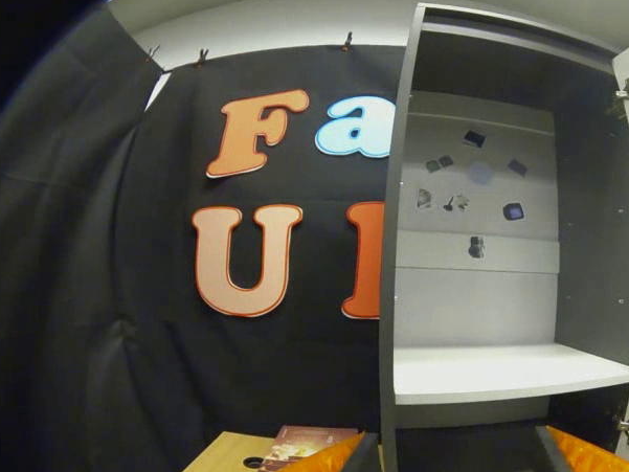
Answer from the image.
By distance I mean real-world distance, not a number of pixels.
So how far is the spot at [498, 299] from the spot at [285, 423]? 25.7 inches
What's the distance from my viewpoint to the spot at [285, 423]? 30.1 inches
Can you tell me whether the spot at [529, 96] or the spot at [569, 314] is closer to the camera? the spot at [569, 314]
How far off is the spot at [322, 422] from whoever took this picture? 29.1 inches
Is the spot at [498, 299] further back in the scene than the spot at [294, 111]? no
Please report the distance between the lens and the spot at [455, 81]. 23.3 inches
Length of the straight line joining the spot at [529, 96] and the spot at [569, 314]? 21.5 inches
If I drew a straight line from the spot at [294, 111] to the spot at [322, 422], how long would it be? 37.8 inches
